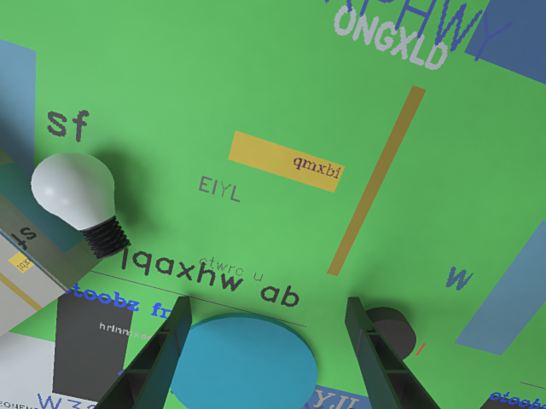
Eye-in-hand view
Calculate the distance from the coaster at [244, 365] to the cap at [394, 329]. Use centimeters. Number only.
9.9

Which is more close to camera, the coaster at [244, 365] or the bulb at [81, 198]?
bulb

For the log: distance between pixel [483, 263] and the bulb at [81, 198], in centimeters? Number only.
21.3

how far away is the cap at [394, 329] from the camera in this shot
Use centimeters. Number only.
16.0

camera to pixel [531, 0] distance pls
Use centimeters. Number only.
11.3

how far away is pixel [203, 44] from pixel [531, 0]
Use centimeters. Number only.
14.1

Am I right that pixel [483, 263] is closer to the camera than pixel [262, 25], or not?
no

how far away is pixel [413, 7] from the camera in this shot
Use centimeters. Number only.
11.4

